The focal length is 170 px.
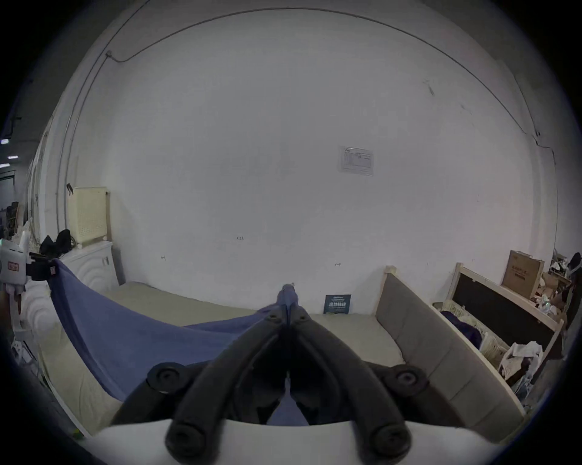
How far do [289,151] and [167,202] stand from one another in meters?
0.888

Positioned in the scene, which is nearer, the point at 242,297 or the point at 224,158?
the point at 224,158

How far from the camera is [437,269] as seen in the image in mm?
1007

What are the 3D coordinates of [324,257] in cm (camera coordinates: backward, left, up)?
(-101.2, -19.8, -14.7)

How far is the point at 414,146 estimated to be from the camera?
865 mm

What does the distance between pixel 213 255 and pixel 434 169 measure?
163.2cm

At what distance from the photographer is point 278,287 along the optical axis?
1.052 m

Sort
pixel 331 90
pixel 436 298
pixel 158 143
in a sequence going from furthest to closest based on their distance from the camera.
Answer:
pixel 436 298
pixel 158 143
pixel 331 90

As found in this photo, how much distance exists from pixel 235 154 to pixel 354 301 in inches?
47.85

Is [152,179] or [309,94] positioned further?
[152,179]

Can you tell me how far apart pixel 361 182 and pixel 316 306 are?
0.831m

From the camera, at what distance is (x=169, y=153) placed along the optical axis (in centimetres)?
92.5

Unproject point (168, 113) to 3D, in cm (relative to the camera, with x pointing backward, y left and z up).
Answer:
(-86.8, 92.1, 90.1)

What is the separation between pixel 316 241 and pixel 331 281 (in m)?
0.277

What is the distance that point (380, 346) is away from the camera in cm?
66.7

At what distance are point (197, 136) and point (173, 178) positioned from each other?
0.320m

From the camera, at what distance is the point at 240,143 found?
0.914 meters

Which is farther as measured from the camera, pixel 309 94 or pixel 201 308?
pixel 201 308

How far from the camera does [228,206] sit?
980 mm

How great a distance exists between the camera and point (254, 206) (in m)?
0.976

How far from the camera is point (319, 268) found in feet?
3.363

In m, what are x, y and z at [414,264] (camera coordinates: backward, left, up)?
(-1.004, -0.875, -0.225)

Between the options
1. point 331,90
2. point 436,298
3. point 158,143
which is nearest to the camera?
point 331,90
